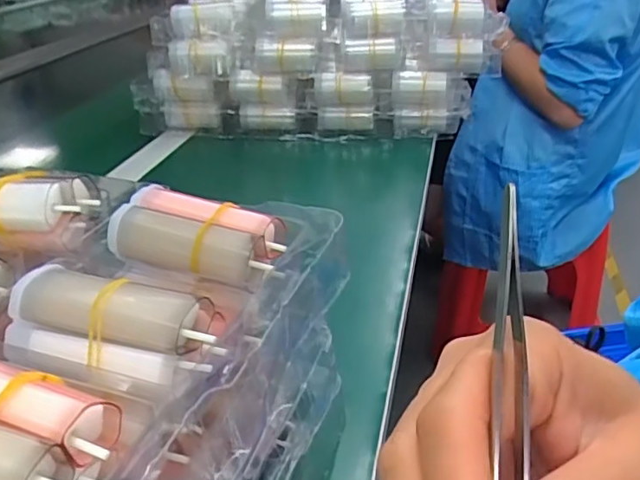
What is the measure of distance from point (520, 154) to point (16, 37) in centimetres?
141.8

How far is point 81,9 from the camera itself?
1798 millimetres

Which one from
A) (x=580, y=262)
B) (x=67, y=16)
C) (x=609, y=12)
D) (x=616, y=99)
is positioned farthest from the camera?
(x=67, y=16)

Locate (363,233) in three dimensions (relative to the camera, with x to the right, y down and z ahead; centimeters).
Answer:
(5.9, -0.9, 76.4)

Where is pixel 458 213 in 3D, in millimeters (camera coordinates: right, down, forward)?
(275, -52, 1104)

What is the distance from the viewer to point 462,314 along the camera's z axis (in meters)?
1.240

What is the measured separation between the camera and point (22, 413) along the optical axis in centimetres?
15.1

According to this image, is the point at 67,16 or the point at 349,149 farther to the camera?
the point at 67,16

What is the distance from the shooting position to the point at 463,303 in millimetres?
1235

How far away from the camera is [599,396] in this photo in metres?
0.153

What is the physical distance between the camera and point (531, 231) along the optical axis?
1042 millimetres

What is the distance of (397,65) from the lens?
25.94 inches

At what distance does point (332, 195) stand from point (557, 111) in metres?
0.470

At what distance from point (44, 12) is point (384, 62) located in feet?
4.656

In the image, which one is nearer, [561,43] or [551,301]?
[561,43]

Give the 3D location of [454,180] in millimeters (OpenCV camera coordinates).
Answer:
(268, -118, 1112)

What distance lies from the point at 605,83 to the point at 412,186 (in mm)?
477

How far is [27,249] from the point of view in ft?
0.826

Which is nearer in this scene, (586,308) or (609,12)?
(609,12)

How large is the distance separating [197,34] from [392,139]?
0.810ft

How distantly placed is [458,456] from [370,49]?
1.904ft

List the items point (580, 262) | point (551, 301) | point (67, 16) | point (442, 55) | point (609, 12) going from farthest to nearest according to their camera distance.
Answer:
point (67, 16) → point (551, 301) → point (580, 262) → point (609, 12) → point (442, 55)

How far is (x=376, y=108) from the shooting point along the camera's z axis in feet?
2.169
